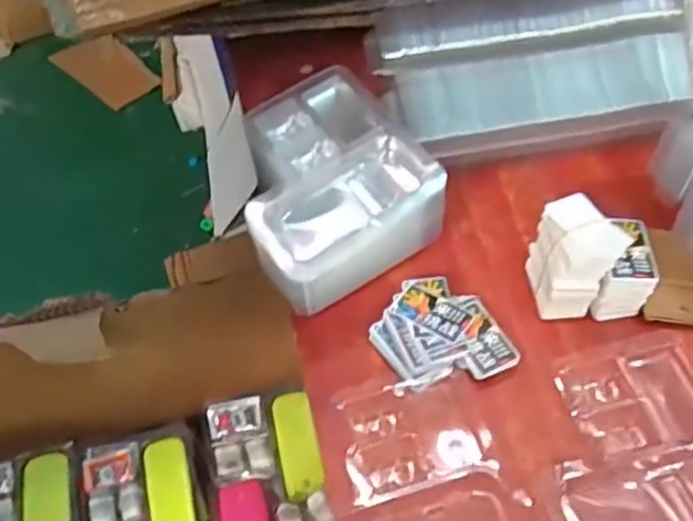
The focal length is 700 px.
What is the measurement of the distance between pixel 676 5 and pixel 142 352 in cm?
54.4

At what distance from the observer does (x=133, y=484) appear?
69.7cm

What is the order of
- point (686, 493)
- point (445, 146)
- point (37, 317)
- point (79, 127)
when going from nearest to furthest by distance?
point (686, 493) → point (445, 146) → point (37, 317) → point (79, 127)

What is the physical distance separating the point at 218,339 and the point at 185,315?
0.056 m

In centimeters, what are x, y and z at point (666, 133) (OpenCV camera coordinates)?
(23.6, -9.4, 51.4)

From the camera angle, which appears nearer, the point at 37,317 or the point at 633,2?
the point at 633,2

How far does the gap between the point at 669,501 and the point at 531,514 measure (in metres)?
0.077

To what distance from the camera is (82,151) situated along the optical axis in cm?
172.6

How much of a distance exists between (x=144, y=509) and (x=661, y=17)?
63.1cm

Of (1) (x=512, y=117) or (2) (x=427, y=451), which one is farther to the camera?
(1) (x=512, y=117)

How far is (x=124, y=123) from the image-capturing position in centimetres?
174.7

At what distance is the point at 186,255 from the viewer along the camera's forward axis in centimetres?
139.5

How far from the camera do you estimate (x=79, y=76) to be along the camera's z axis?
6.061ft

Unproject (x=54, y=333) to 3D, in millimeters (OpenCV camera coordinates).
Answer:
(-249, 62, 595)

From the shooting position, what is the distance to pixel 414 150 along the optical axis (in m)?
0.479

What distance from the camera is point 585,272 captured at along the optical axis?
446 millimetres

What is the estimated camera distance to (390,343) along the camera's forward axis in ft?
1.540

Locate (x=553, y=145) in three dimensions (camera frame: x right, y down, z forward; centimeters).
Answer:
(15.7, -8.8, 53.1)

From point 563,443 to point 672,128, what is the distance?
0.822ft

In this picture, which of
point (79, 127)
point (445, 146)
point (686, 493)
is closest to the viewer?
point (686, 493)

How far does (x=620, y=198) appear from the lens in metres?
0.563

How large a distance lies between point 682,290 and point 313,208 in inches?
10.05
